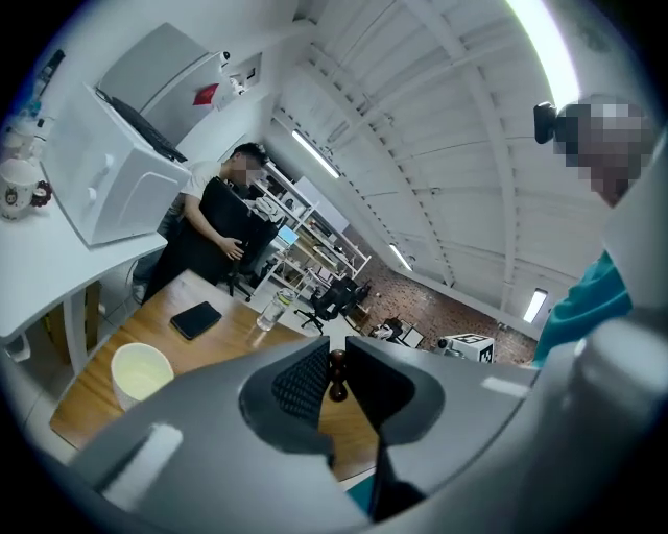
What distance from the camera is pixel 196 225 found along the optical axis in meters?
0.669

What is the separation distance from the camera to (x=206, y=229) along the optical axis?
710mm

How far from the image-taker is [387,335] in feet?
10.689

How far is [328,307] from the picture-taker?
2.543m

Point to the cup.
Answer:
(142,370)

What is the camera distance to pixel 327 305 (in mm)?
2540
